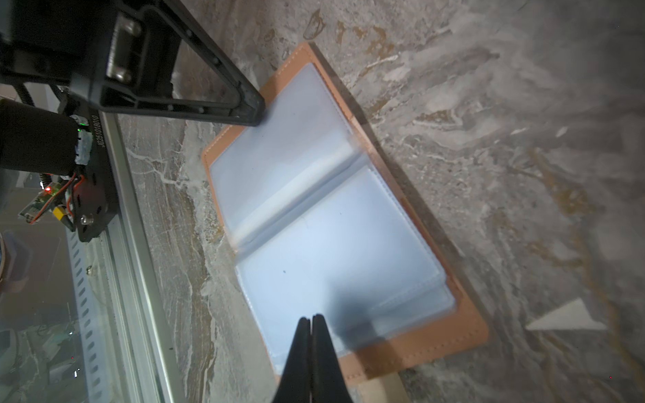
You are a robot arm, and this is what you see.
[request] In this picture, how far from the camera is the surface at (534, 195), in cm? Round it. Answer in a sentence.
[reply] The surface at (534, 195) sits 9 cm from the camera.
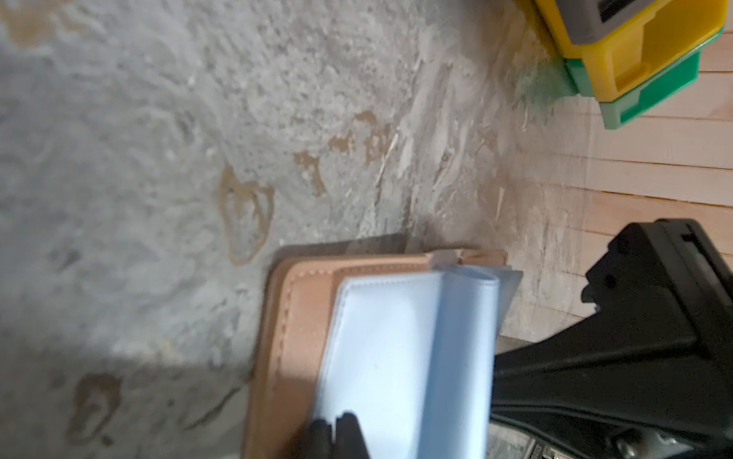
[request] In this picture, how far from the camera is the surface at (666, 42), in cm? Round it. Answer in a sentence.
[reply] The surface at (666, 42) sits 26 cm from the camera.
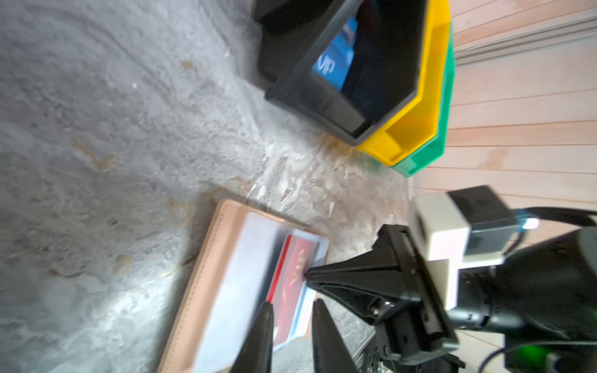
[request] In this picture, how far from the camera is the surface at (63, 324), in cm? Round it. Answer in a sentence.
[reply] The surface at (63, 324) sits 9 cm from the camera.
